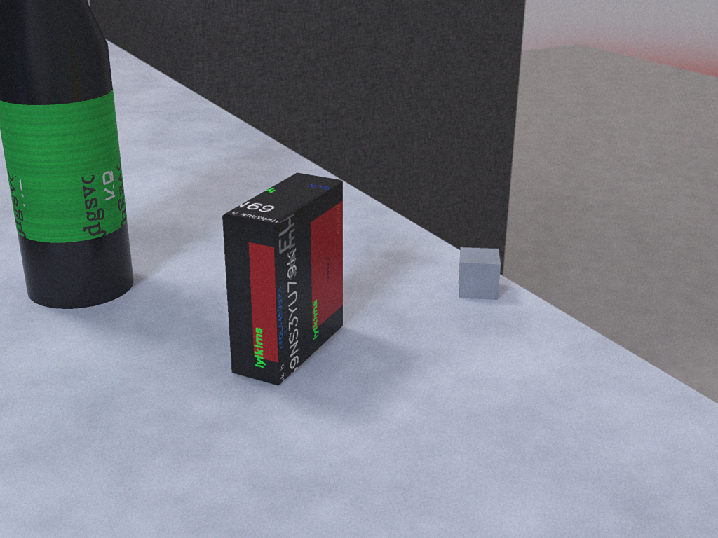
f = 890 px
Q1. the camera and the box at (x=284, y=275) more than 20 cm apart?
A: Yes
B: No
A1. A

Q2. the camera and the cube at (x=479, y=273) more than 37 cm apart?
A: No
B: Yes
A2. B

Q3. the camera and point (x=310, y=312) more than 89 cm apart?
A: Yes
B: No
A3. B

